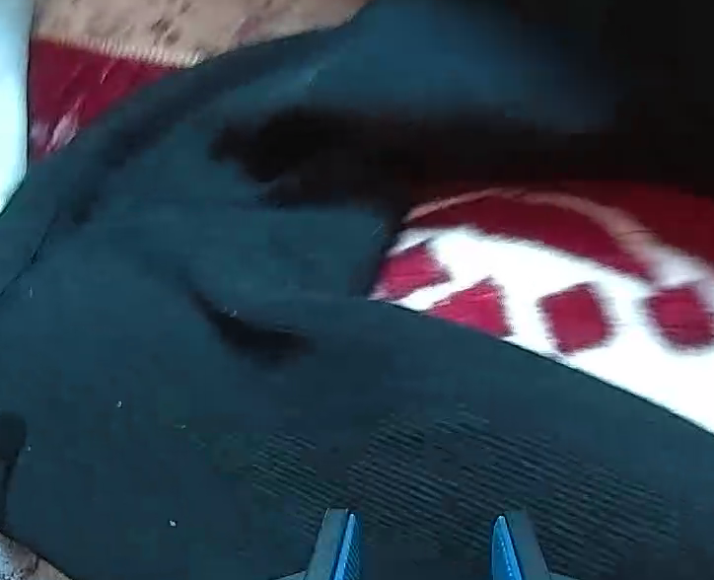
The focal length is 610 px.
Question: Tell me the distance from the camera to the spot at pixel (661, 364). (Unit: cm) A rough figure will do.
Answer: 14

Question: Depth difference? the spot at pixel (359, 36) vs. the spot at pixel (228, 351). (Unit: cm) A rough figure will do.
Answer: 5

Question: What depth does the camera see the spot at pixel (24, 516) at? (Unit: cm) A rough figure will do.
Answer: 20

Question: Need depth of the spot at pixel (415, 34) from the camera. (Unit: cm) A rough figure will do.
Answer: 22

